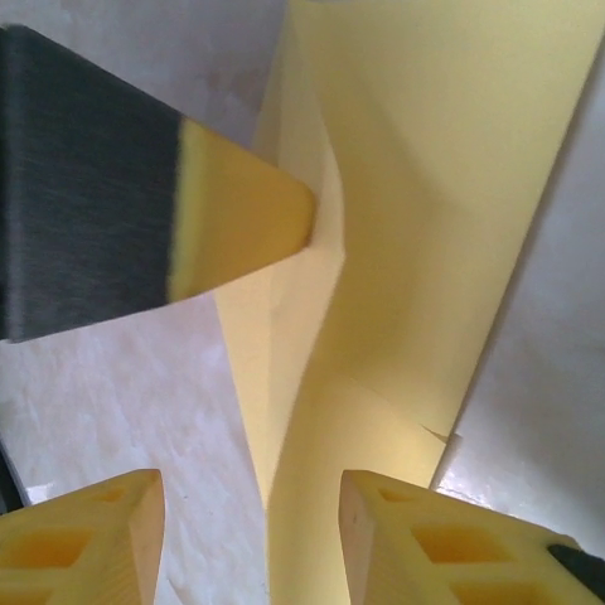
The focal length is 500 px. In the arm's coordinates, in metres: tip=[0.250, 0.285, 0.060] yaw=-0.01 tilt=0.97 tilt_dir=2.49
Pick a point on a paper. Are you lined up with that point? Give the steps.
Paper: pixel (419, 112)
Spot straight below the gripper: (399, 455)
Gap right in the picture: about 0.009 m
Gap up in the picture: about 0.085 m
Picture right, in the arm's axes = (cos(yaw), sin(yaw)) = (cos(-0.01), sin(-0.01)) = (1.000, -0.010)
Picture up, in the arm's axes = (-sin(yaw), cos(yaw)) = (0.010, 1.000)
Move = gap right * picture right + gap up * picture up = 0.009 * (1.000, -0.010) + 0.085 * (0.010, 1.000) = (0.010, 0.085) m
New position = tip + move = (0.250, 0.285) + (0.010, 0.085) = (0.260, 0.370) m
Length of the move = sqrt(0.010^2 + 0.085^2) = 0.086 m
Lined up (within 0.02 m)? 0.086 >= 0.02, so no
